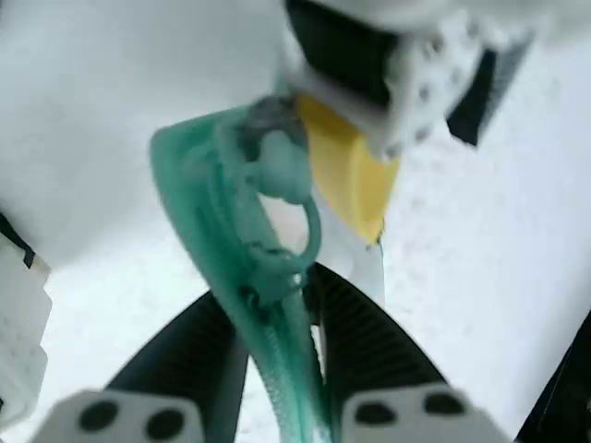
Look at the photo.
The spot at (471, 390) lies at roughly 42 centimeters from the camera.
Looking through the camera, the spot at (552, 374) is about 48 centimeters away.
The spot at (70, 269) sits 24 centimeters from the camera.
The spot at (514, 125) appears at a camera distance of 35 centimeters.
